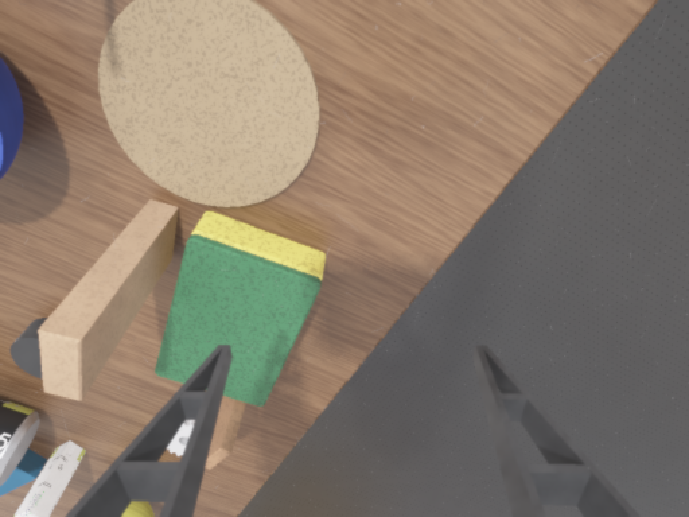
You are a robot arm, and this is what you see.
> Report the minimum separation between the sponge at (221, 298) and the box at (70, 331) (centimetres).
1.0 cm
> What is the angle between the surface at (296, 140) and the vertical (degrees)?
90°
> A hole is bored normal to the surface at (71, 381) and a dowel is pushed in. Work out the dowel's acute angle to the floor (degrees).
88°
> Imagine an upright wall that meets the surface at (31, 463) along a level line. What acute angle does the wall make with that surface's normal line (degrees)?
90°
